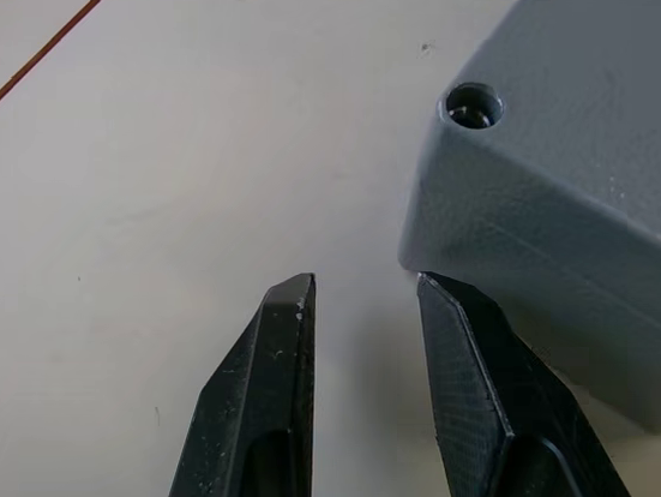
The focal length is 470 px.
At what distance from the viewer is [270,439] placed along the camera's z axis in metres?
0.058

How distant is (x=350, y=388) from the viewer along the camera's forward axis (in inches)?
3.78

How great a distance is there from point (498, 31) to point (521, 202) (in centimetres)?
2.8

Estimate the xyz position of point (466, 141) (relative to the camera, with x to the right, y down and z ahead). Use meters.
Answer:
(0.019, -0.015, 0.066)

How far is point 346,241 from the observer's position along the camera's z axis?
11.2 cm

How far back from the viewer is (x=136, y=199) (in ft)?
0.393

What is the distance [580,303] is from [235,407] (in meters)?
0.055

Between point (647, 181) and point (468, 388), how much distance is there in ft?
0.117

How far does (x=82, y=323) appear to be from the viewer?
0.107 metres

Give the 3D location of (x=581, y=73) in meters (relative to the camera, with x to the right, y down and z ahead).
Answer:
(0.035, -0.025, 0.066)

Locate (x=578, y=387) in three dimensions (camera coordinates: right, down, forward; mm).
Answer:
(52, 29, 98)

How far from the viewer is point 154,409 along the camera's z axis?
0.324 ft

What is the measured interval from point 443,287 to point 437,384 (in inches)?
0.68

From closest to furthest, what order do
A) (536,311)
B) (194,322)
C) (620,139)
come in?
(620,139) < (536,311) < (194,322)

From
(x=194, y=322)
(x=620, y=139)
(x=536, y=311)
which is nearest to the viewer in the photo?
(x=620, y=139)

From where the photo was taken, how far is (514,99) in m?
0.066

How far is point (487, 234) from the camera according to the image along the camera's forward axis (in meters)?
0.078

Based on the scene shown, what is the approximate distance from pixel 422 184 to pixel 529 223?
1.8 cm

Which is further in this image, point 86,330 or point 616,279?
point 86,330

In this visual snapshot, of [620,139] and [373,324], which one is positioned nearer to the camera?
[620,139]

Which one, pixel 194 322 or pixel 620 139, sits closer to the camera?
pixel 620 139

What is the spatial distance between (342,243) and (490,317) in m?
0.046

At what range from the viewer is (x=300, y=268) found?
110mm
